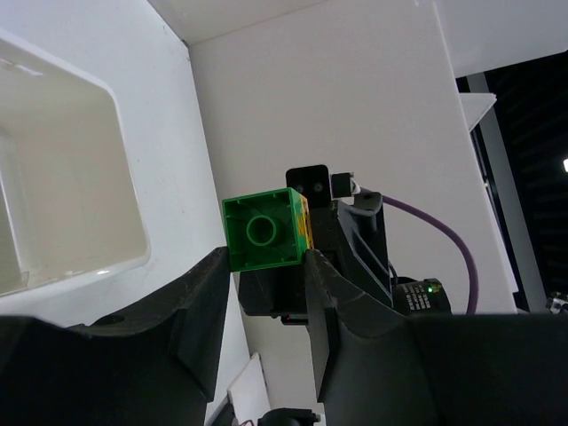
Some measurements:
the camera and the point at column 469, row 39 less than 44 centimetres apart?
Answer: nope
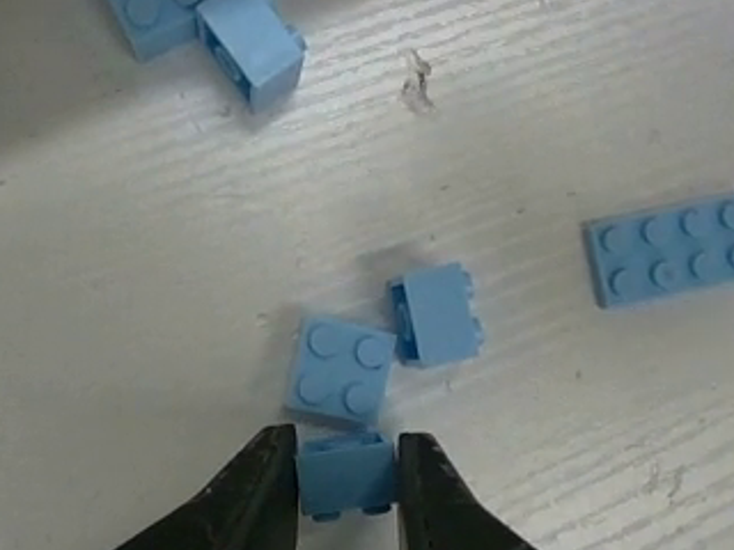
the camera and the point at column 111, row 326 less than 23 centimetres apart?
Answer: yep
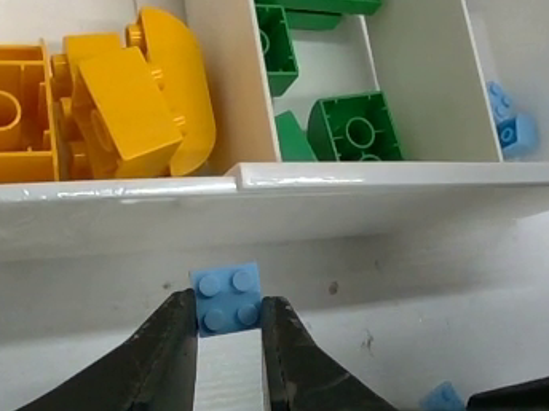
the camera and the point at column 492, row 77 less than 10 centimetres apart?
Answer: nope
